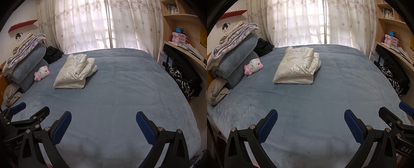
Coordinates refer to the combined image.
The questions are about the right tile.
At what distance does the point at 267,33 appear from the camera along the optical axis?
103.2 centimetres

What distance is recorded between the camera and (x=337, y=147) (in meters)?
0.224

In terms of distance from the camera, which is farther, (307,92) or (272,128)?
(307,92)

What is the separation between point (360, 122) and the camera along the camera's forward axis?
0.071 m

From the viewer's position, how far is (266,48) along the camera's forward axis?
3.540 ft

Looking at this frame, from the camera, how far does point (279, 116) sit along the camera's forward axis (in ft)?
1.117

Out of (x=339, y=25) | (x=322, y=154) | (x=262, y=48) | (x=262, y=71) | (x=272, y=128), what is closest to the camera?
(x=322, y=154)

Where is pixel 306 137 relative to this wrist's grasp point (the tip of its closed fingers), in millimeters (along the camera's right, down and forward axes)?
(-14, 158, 138)

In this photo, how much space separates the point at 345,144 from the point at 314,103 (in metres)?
0.249

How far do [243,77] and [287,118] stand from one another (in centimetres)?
75.7

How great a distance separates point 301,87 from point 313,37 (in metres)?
1.118

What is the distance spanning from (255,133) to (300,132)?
0.265m

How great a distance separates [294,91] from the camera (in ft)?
1.516

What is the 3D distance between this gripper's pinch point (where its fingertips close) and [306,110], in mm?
247

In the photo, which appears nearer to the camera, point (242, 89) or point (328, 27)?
point (242, 89)

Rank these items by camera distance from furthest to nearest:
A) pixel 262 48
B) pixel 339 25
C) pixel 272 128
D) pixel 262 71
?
1. pixel 262 48
2. pixel 339 25
3. pixel 262 71
4. pixel 272 128

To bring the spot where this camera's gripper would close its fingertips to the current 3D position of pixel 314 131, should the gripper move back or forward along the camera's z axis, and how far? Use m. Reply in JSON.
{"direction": "forward", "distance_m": 0.156}

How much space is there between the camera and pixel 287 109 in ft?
1.231

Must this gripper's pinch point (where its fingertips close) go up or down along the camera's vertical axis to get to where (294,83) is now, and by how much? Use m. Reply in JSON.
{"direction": "up", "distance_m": 0.061}

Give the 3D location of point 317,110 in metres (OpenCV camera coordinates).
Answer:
(0.032, 0.108, 0.362)

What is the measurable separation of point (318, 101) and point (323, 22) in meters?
1.263

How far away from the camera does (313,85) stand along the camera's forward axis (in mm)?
494

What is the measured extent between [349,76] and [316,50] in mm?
626

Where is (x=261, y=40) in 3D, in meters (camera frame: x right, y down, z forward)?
(-0.863, -0.836, 1.014)

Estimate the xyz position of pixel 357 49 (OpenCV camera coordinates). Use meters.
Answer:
(0.769, -0.621, 1.022)

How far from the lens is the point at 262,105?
15.27 inches

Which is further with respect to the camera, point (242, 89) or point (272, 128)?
point (242, 89)
